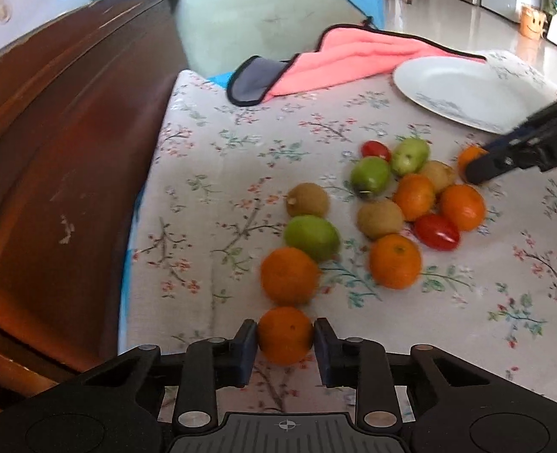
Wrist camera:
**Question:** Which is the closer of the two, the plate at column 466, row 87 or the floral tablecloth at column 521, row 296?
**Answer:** the floral tablecloth

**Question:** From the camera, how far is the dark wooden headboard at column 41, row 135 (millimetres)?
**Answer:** 128 millimetres

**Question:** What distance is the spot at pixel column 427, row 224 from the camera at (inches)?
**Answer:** 7 inches

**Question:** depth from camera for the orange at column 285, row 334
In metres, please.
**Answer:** 0.14 metres

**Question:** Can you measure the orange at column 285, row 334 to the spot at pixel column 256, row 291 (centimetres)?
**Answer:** 6 centimetres

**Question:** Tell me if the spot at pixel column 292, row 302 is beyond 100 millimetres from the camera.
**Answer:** yep

